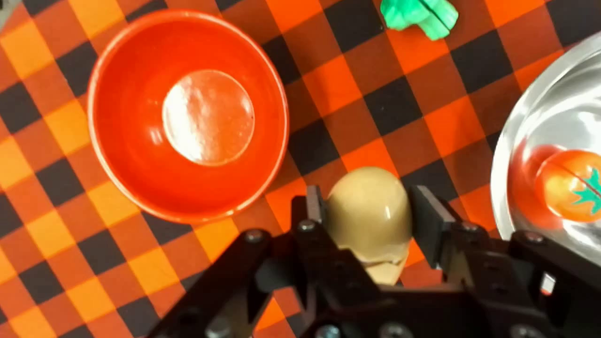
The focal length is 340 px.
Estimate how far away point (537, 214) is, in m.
0.283
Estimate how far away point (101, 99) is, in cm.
27.8
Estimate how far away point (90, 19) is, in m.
0.316
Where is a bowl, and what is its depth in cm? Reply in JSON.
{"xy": [136, 131], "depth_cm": 31.1}
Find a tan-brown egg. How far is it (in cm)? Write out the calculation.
Location: (368, 207)
Endpoints: (336, 182), (408, 251)
Apparent size = sqrt((408 - 336)^2 + (251 - 182)^2) = 100 px
True size ≈ 4.6 cm
Distance from the camera = focal length * true size / apparent size = 340 * 4.6 / 100 = 15.6 cm
